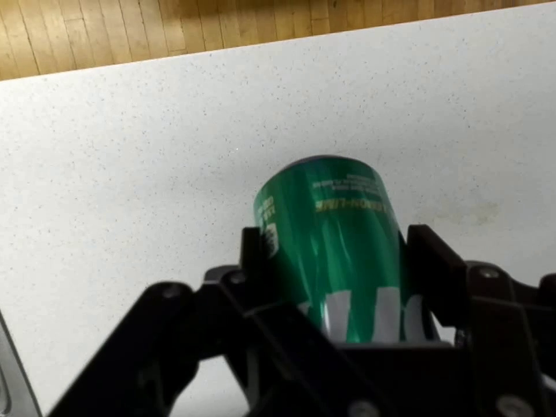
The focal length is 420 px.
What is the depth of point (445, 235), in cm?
67.5
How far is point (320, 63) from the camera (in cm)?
56.6
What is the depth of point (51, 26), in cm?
126.6
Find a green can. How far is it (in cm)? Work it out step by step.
Location: (325, 216)
Endpoints: (277, 280), (402, 237)
Apparent size = sqrt((402 - 277)**2 + (280 - 237)**2) = 132 px
Real size ~ 4.8 cm
Distance from the camera = focal length * real size / apparent size = 420 * 4.8 / 132 = 15.3 cm
